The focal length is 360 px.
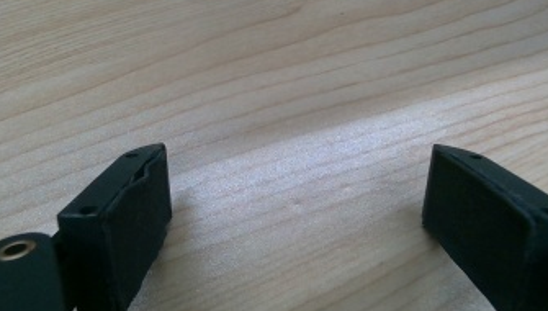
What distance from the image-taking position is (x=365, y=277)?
3.86 inches

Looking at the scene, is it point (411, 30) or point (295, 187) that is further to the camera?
point (411, 30)

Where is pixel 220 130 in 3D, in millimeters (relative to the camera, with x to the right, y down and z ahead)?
(-18, -9, 118)

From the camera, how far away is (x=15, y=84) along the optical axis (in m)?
0.125

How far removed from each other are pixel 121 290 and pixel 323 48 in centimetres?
10.8

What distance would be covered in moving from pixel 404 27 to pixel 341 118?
2.10 inches

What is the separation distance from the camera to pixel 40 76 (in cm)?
12.6

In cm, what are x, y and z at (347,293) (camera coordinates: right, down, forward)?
(1.9, 3.7, 9.6)

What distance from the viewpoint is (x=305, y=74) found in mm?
130

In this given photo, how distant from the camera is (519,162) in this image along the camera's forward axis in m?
0.115

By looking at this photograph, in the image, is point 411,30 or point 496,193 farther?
point 411,30

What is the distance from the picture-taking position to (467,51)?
0.137 m

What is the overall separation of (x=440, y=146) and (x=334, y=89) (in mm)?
50

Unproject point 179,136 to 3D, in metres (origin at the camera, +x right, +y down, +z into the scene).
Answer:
(-0.032, -0.006, 0.117)

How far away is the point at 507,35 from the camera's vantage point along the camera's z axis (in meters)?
0.142

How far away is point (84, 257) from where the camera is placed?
0.203 feet

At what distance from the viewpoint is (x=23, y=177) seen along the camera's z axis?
0.108 metres

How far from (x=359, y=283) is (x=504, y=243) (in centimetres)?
4.1

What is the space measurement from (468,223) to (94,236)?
0.073 metres

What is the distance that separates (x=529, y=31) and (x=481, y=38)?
20 millimetres

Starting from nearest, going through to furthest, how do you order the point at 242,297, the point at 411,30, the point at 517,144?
the point at 242,297 < the point at 517,144 < the point at 411,30

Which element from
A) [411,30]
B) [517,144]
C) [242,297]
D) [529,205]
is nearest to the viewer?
[529,205]

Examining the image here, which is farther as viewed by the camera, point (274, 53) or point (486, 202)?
point (274, 53)
